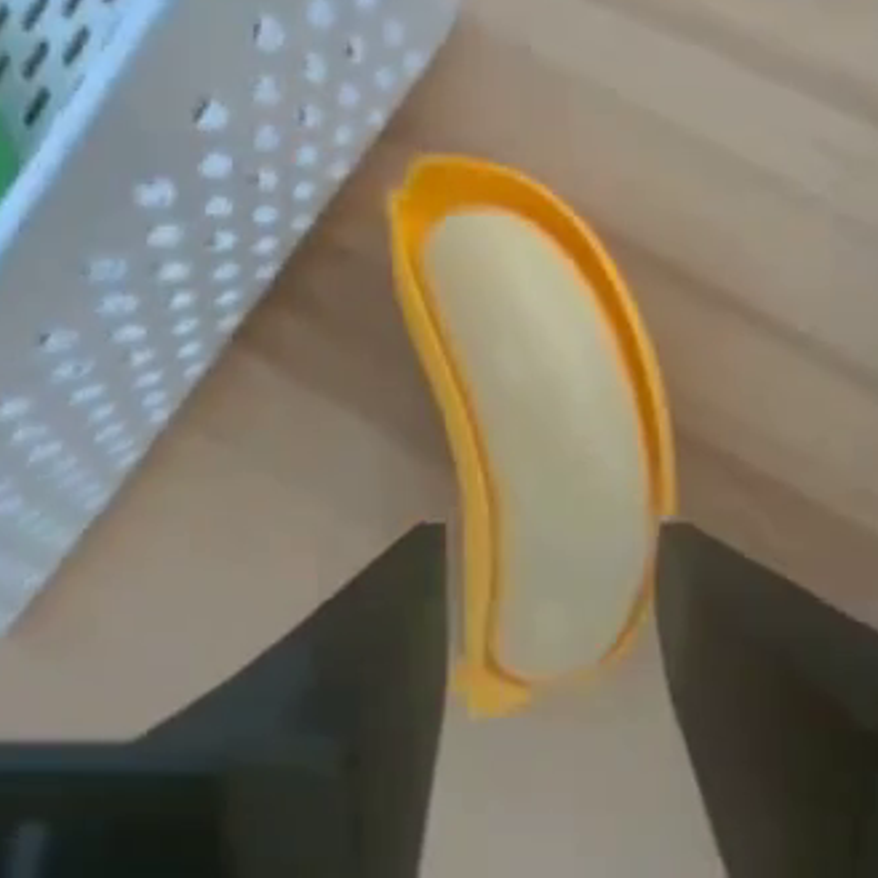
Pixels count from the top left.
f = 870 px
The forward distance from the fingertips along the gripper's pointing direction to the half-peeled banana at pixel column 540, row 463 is 2.4 cm.
